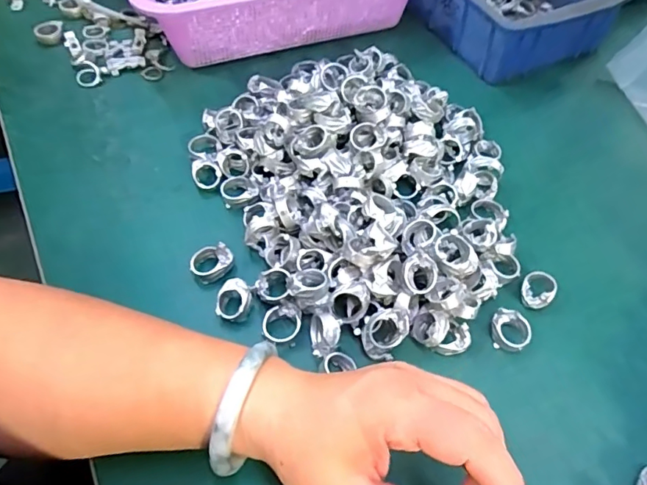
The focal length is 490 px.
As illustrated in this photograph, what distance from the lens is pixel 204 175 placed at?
0.416 meters

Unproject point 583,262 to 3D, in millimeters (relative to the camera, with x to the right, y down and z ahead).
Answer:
(203, 16, 372)

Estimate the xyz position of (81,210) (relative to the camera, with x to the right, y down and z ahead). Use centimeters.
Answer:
(-19.1, -2.5, 40.5)

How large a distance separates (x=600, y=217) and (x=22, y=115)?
51.6 centimetres

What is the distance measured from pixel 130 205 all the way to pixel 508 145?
1.095 feet

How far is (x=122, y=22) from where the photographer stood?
1.774 feet

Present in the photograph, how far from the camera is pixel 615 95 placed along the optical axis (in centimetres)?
50.4

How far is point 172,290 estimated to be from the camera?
36.3 cm

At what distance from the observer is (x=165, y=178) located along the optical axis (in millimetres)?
423

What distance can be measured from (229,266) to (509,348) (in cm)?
20.5

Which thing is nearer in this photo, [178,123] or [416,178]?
[416,178]

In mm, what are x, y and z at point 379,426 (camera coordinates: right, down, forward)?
(24, 77, 204)

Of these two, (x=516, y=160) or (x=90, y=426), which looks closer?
(x=90, y=426)

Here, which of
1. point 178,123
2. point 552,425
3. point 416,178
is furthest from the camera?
point 178,123

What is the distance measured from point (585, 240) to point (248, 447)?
0.304 m

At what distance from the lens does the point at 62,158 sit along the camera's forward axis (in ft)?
1.409

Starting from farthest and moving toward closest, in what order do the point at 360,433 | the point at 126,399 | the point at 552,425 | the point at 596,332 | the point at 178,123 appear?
the point at 178,123, the point at 596,332, the point at 552,425, the point at 126,399, the point at 360,433

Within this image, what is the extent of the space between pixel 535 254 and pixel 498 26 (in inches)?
9.03

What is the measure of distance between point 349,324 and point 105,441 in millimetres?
151

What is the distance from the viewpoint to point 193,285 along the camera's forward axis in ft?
1.193

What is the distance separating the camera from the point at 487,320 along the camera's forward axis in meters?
0.341

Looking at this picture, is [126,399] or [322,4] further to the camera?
[322,4]

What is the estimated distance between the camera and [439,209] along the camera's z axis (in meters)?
0.374
